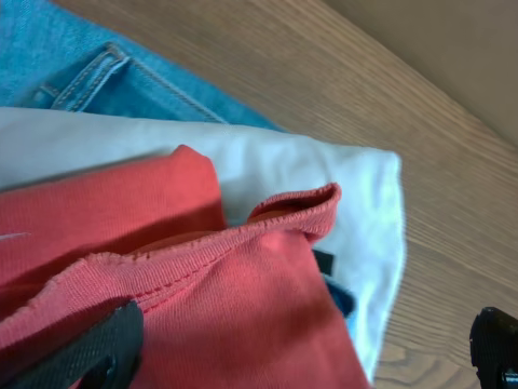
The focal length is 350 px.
**Question:** fingers to the blue cloth at (x=46, y=61) how far
Tell me briefly.
**Answer:** Something like 18.3 cm.

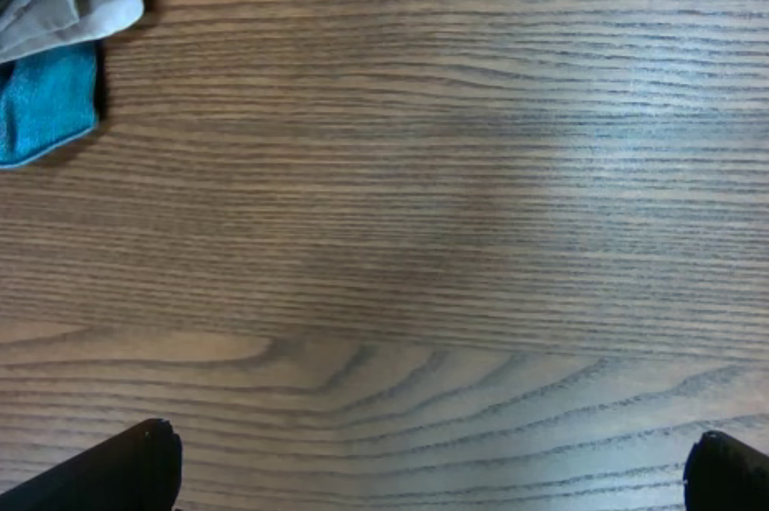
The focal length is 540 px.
**Question:** fingers to the blue cloth at (x=15, y=111) how far
Tell me briefly.
**Answer:** Something like 21.1 cm.

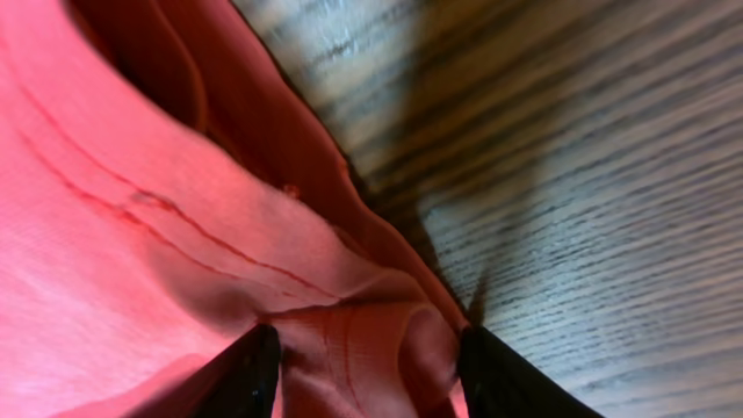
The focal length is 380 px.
**Question:** fingers to the red cloth at (x=164, y=250) how far
Tell me briefly.
**Answer:** Something like 5.2 cm.

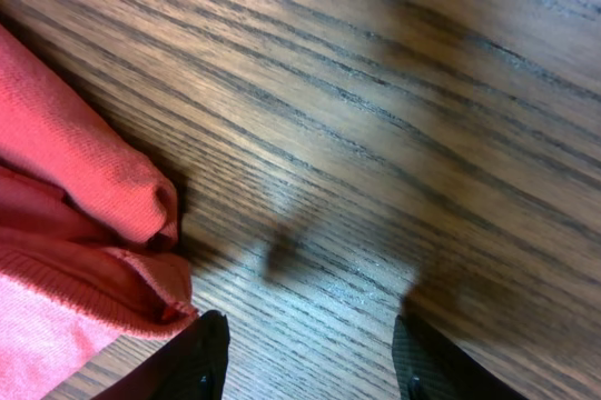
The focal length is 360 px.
**Question:** fingers to the red cloth at (x=69, y=282) how far
Tell me briefly.
**Answer:** Something like 6.3 cm.

